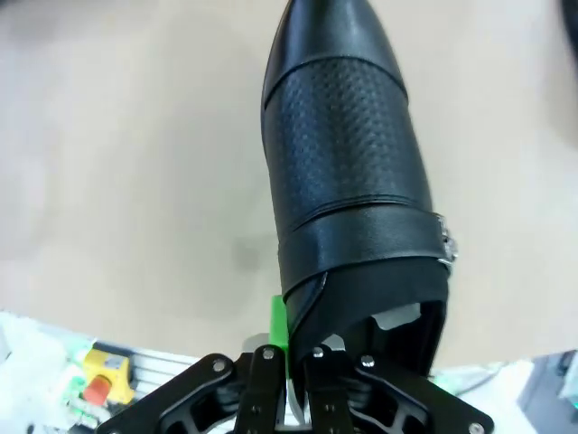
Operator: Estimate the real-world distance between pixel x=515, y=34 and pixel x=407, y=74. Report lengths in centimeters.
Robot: 14.8 centimeters.
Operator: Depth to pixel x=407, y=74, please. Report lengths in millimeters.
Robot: 253 millimeters.
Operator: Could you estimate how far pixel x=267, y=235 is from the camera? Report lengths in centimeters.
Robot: 28.4 centimeters.
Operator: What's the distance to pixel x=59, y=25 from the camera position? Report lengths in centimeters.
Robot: 23.0 centimeters.
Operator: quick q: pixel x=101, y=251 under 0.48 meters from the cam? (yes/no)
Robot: Yes.
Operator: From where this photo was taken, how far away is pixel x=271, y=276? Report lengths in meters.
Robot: 0.293 meters.
